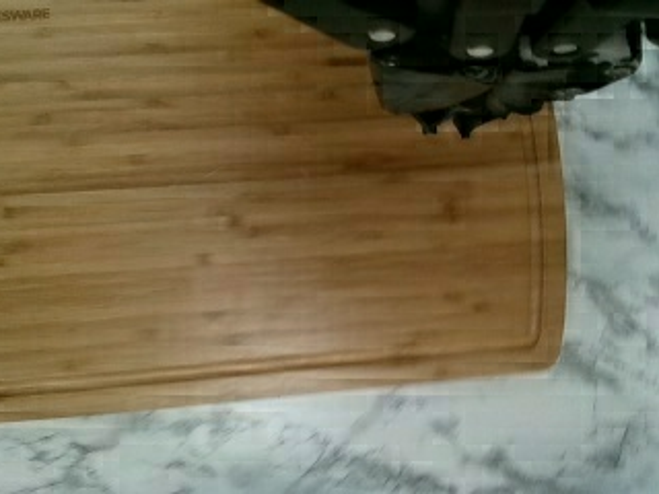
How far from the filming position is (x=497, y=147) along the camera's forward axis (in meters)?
0.429

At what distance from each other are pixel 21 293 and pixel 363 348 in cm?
21.3

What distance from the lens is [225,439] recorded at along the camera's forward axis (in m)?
0.404

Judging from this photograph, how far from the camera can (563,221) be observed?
16.77 inches

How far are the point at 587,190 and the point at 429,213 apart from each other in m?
0.123

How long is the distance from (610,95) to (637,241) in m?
0.108

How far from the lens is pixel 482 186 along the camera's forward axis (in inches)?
16.69

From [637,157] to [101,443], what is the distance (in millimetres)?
412

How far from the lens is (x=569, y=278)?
1.442 feet

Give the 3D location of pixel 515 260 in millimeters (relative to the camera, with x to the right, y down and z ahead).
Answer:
(123, 9, 418)

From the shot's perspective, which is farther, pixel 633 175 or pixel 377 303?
pixel 633 175

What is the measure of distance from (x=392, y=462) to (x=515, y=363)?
103 mm

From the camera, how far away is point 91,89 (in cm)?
41.0

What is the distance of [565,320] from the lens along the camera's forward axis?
436 millimetres

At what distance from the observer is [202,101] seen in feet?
1.361

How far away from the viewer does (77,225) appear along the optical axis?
1.304 ft

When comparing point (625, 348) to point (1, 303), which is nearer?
point (1, 303)

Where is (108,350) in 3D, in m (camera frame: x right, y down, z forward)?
(-0.135, 0.063, 0.391)

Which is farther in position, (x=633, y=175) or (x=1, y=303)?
(x=633, y=175)

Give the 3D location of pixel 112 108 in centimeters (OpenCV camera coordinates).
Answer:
(-13.9, -8.9, 40.9)

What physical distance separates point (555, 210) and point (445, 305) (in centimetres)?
10.0
